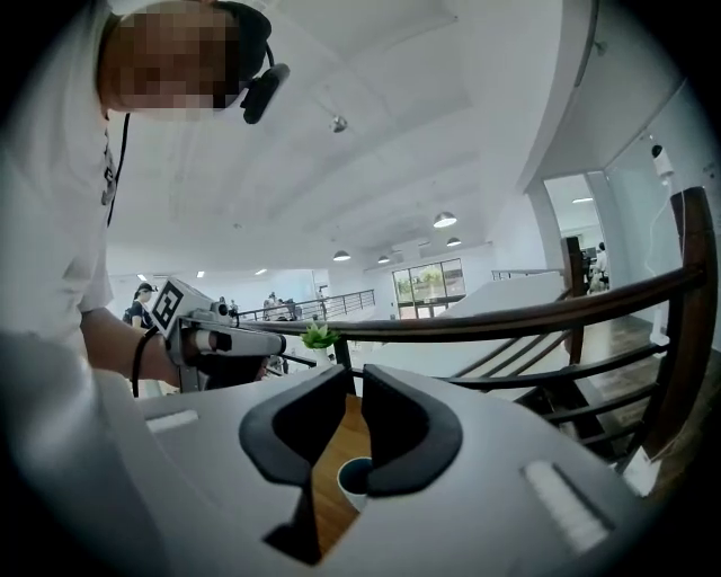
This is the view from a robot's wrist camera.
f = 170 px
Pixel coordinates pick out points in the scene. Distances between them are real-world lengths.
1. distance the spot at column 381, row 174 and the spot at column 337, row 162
About 1.14 m apart.
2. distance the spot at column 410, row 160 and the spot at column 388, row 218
About 2.50 m apart.
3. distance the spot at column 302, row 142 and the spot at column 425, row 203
About 4.09 m apart.
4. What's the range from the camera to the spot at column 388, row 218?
Approximately 5.69 m.
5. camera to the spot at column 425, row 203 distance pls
4.98 m.
